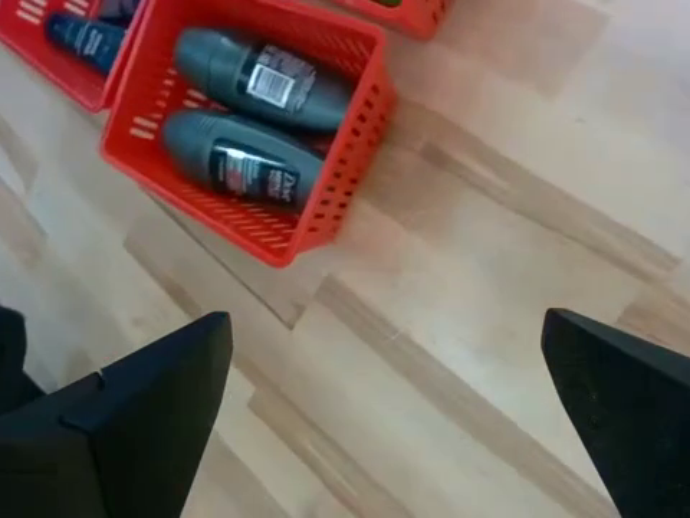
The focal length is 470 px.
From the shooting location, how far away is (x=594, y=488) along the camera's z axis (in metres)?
0.199

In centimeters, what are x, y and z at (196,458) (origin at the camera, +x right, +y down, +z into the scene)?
(-2.8, 3.7, 8.8)

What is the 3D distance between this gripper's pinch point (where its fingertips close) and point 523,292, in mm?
128

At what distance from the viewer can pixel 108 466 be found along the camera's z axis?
0.203 feet

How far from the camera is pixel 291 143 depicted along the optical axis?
9.61 inches

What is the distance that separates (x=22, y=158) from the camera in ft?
1.356

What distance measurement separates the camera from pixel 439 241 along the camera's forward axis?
0.774 feet

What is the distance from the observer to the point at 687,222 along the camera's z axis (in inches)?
7.37

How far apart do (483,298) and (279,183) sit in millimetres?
119

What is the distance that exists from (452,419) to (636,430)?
16.0 centimetres

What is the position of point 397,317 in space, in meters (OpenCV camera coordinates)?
(0.028, 0.030, 0.245)

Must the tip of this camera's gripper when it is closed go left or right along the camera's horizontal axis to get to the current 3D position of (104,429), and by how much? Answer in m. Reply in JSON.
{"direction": "left", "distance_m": 0.044}

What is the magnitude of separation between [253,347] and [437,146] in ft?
0.524

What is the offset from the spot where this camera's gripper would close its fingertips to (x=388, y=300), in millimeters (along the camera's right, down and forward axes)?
(11, 3, 139)

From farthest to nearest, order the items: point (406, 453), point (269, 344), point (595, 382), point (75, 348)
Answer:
1. point (75, 348)
2. point (269, 344)
3. point (406, 453)
4. point (595, 382)

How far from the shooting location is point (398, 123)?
249 mm

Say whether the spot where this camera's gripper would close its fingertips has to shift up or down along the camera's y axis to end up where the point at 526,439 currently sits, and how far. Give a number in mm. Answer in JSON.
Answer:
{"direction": "down", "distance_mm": 65}

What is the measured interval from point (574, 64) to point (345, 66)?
0.365 feet

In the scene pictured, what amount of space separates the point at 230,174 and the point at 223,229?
40 millimetres

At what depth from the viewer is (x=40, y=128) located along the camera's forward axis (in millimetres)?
401

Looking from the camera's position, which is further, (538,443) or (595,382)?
(538,443)

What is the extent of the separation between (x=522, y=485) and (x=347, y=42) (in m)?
0.220

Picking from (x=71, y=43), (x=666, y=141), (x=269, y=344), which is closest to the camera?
(x=666, y=141)

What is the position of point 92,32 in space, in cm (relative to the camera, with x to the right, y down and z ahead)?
(-18.1, -16.3, 33.6)

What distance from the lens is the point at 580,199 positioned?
206 mm

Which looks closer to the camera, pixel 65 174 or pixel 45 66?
pixel 45 66

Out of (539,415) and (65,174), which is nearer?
(539,415)
